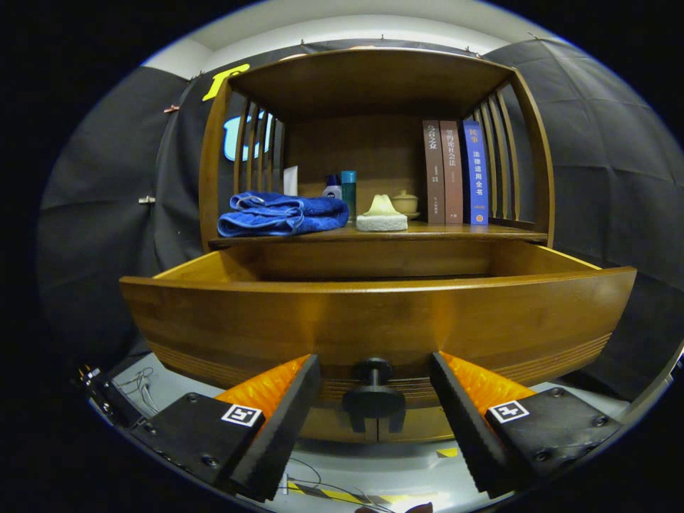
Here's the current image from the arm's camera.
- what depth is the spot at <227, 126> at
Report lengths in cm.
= 93.3
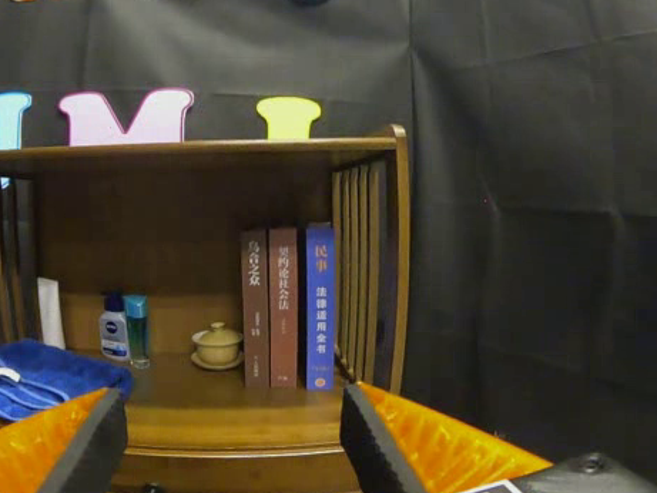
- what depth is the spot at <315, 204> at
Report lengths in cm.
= 80.3
